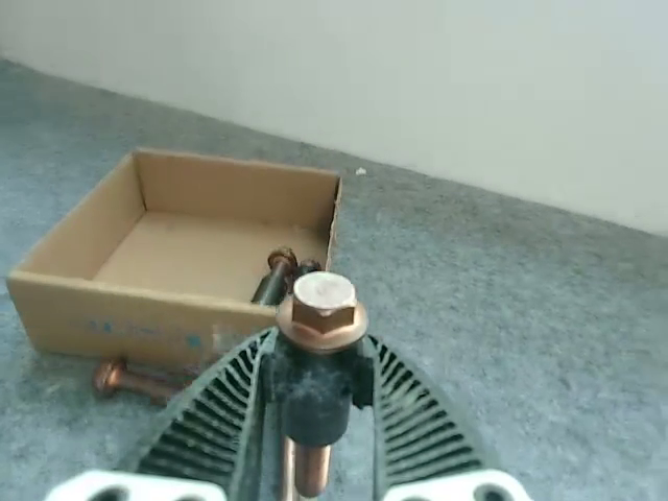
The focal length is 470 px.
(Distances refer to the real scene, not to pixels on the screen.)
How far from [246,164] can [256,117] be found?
0.20 meters

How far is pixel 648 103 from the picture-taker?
1.240 ft

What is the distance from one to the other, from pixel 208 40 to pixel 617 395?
48.0cm

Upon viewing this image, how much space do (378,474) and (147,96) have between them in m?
0.58

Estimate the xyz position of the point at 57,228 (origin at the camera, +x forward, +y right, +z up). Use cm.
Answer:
(26.6, -16.2, 1.3)

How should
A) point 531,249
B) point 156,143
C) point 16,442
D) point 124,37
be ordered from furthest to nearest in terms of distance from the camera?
1. point 124,37
2. point 156,143
3. point 531,249
4. point 16,442

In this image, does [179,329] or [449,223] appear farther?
[449,223]

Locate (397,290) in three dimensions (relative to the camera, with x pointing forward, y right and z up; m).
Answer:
(0.328, 0.036, -0.028)

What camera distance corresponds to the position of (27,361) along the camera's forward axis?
254mm

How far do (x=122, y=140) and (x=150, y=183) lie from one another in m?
0.15

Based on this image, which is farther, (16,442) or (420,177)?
(420,177)

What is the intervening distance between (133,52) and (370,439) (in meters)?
0.51

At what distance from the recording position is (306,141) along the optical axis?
511 millimetres

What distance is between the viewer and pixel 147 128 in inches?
19.84

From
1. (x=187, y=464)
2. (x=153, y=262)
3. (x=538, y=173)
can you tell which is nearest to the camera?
(x=187, y=464)

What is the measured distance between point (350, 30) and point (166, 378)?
0.34 meters

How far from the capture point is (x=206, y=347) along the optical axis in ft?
0.80

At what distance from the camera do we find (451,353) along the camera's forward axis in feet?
0.94

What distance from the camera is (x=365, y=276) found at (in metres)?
0.34

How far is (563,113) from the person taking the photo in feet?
1.33

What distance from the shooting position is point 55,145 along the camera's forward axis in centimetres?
45.6

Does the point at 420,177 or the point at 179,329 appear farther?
the point at 420,177

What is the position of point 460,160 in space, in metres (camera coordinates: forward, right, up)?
(0.458, 0.112, 0.088)
